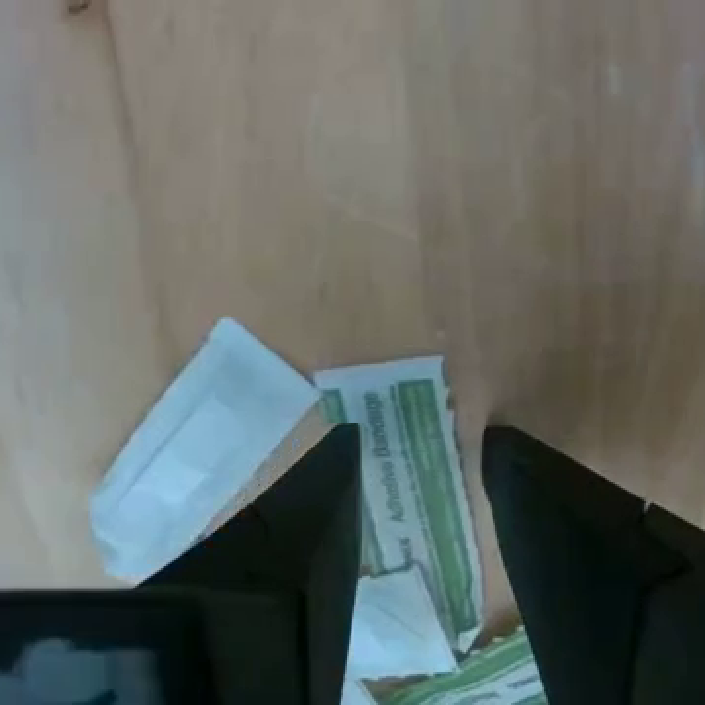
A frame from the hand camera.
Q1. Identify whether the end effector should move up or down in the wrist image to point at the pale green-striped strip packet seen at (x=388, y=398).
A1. up

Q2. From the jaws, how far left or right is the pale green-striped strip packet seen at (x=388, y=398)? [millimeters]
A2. left by 10

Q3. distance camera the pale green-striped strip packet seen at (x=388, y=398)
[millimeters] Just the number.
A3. 89

